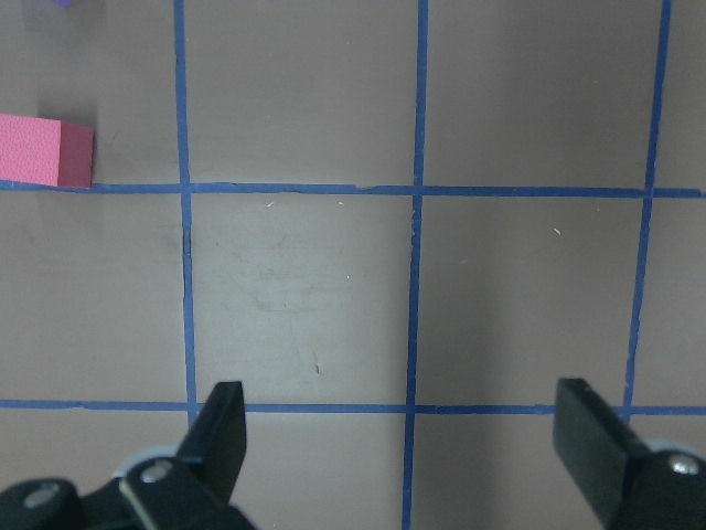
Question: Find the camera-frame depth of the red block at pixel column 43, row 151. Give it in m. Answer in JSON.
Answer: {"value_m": 0.465}

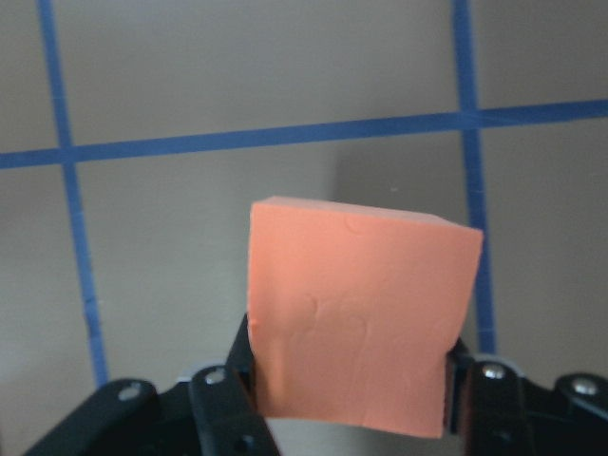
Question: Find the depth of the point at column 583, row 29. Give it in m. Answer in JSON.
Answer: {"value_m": 0.236}

